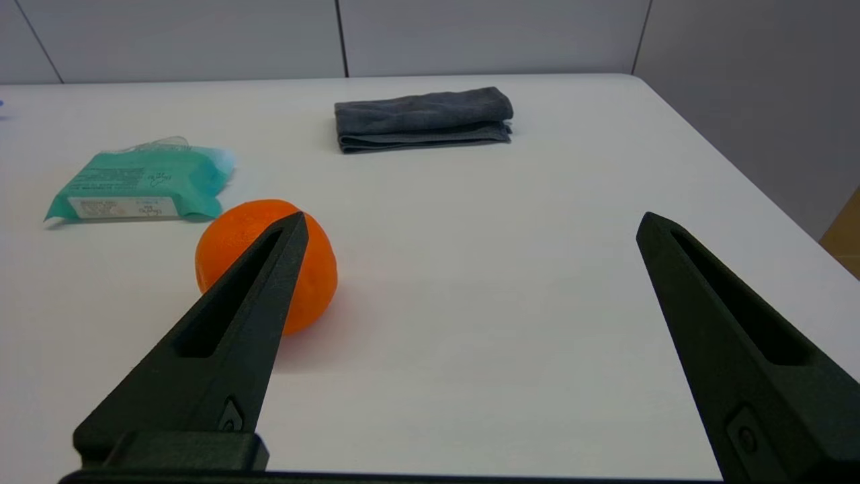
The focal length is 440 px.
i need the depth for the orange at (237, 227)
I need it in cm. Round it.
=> about 22 centimetres
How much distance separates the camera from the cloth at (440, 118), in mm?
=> about 435 millimetres
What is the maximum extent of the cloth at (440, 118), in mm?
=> about 178 millimetres
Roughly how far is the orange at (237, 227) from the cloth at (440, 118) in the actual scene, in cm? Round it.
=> about 27 centimetres
